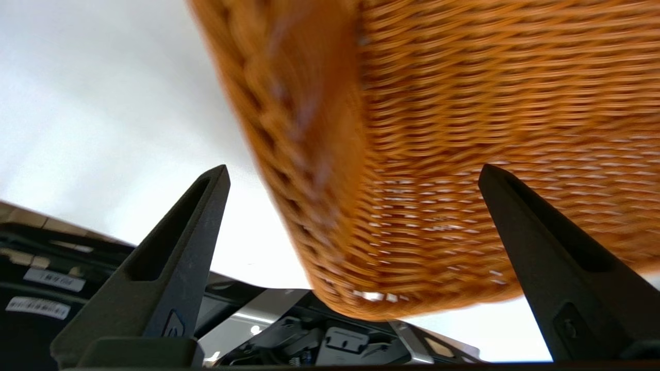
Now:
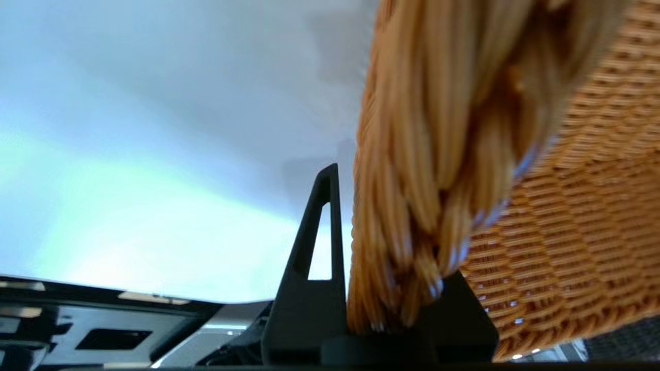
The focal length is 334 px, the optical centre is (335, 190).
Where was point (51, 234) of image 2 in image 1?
[129, 193]
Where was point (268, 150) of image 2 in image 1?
hidden
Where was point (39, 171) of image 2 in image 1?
[134, 133]
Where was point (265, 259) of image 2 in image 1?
hidden
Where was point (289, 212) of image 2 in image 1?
hidden
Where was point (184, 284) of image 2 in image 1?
[225, 260]
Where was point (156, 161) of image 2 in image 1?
[223, 130]
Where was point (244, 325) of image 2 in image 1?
[271, 320]
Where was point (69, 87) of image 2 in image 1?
[171, 61]
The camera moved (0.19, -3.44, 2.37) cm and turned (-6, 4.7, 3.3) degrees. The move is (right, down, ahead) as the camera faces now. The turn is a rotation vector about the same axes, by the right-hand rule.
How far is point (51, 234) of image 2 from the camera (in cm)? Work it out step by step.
In image 1: (129, 193)
Lens distortion: small
Corrected for the turn = (129, 193) rotated by (6, -4.7, -3.3) degrees = (88, 171)
Disparity in y = 171 - 234 = -63 px
Pixels from centre = 171 - 190 = -19 px
Depth = (focal length * move down - pixels from centre * move ahead) / disparity = (334 * (-3.44) - (-19) * 2.37) / (-63) = (-1148.96 - (-45.03)) / (-63) = -1103.93 / (-63) = 17.5 cm
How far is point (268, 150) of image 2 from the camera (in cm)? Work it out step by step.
In image 1: hidden, so can't triangulate
Depth by eye ≈ 16.0 cm
